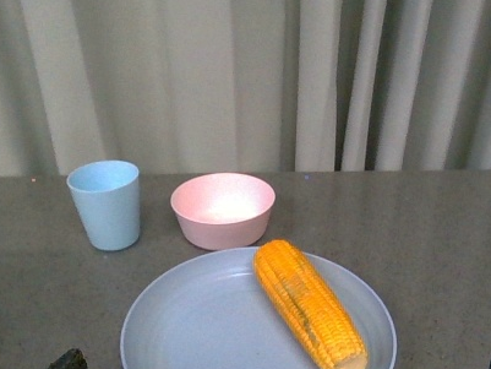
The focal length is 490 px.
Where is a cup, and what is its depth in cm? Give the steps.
Pixel: (112, 223)
Opposite edges: (103, 161), (103, 249)
Size in the image = 249 - 161 = 88 px
Physical size ≈ 10.1 cm
Distance from the camera = focal length · physical size / size in the image = 490 · 10.1 / 88 = 56.2 cm
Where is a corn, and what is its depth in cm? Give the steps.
Pixel: (293, 285)
Opposite edges: (289, 326), (334, 294)
Size in the image = √((334 - 289)² + (326 - 294)²) = 55 px
Physical size ≈ 4.6 cm
Distance from the camera = focal length · physical size / size in the image = 490 · 4.6 / 55 = 41.0 cm
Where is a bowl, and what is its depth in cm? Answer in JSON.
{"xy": [223, 209], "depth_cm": 60.8}
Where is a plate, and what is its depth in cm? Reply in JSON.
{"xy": [212, 358], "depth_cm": 41.0}
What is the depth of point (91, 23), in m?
0.612
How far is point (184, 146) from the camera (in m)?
0.713
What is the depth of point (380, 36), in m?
0.614
